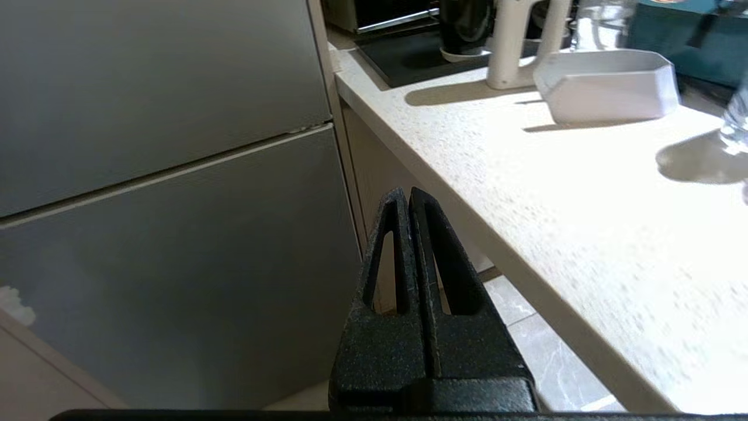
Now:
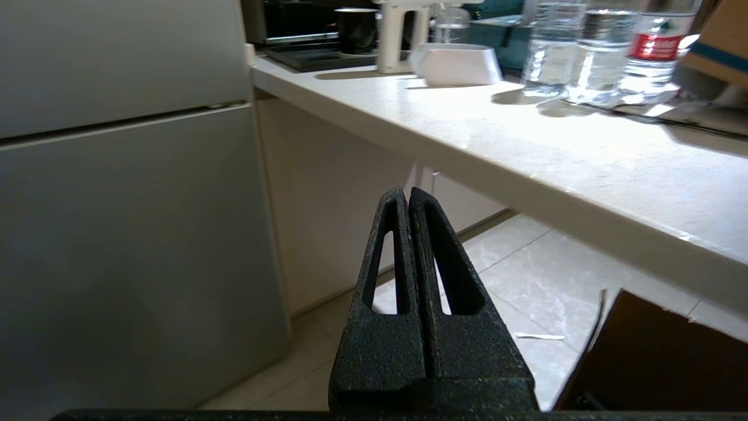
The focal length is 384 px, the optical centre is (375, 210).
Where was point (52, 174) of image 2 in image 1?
[141, 216]
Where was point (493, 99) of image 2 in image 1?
[661, 164]
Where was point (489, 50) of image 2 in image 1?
[666, 68]
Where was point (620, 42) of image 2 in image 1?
out of view
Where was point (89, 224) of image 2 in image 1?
[180, 255]
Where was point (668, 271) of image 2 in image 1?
out of view
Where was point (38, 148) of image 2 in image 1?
[125, 195]
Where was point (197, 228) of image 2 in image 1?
[282, 252]
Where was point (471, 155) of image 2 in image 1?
[607, 346]
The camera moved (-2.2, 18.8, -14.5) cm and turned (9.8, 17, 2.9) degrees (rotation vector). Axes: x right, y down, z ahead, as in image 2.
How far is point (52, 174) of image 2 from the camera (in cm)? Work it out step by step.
In image 1: (141, 216)
Lens distortion: small
With the camera's turn undone = (141, 216) rotated by (-9.8, -17, -2.9) degrees = (-63, 314)
Disparity in y = 314 - 174 = 140 px
Pixels from centre = 314 - 210 = 104 px
Depth = (focal length * move down - pixels from centre * move ahead) / disparity = (384 * 18.8 - 104 * (-14.5)) / 140 = (7219.2 - (-1508)) / 140 = 8727.2 / 140 = 62.3 cm
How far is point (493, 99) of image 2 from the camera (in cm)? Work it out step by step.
In image 1: (661, 164)
Lens distortion: small
With the camera's turn undone = (661, 164) rotated by (-9.8, -17, -2.9) degrees = (510, 223)
Disparity in y = 223 - 99 = 124 px
Pixels from centre = 223 - 210 = 13 px
Depth = (focal length * move down - pixels from centre * move ahead) / disparity = (384 * 18.8 - 13 * (-14.5)) / 124 = (7219.2 - (-188.5)) / 124 = 7407.7 / 124 = 59.7 cm
